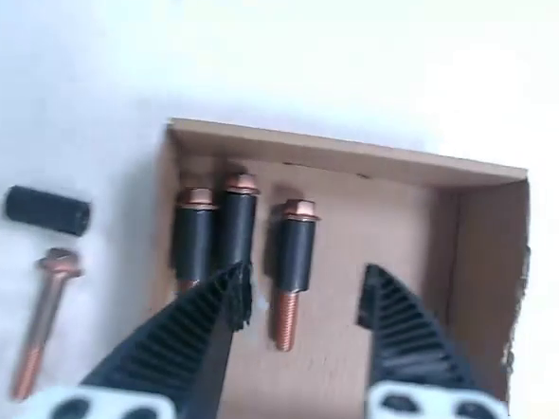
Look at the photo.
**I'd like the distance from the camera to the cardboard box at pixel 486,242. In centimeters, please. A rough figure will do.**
19 cm

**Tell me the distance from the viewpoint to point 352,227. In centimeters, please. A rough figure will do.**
21 cm

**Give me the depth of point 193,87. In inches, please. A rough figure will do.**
8 in

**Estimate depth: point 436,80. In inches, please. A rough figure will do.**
8 in

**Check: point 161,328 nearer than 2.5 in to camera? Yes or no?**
no

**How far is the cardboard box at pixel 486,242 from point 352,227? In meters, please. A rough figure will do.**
0.06 m

